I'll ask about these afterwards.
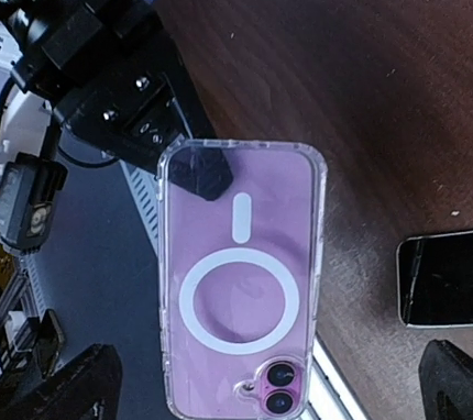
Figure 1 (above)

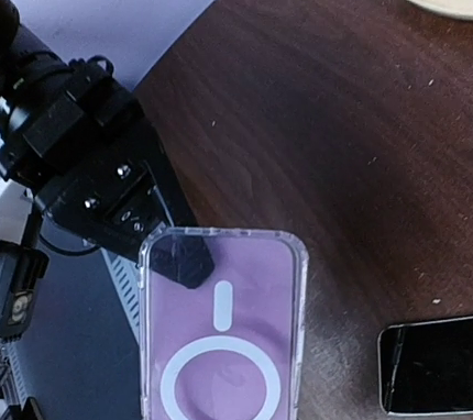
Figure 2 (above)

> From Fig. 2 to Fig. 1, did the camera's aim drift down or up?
down
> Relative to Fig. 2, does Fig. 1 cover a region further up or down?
down
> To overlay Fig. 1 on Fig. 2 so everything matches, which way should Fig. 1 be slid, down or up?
down
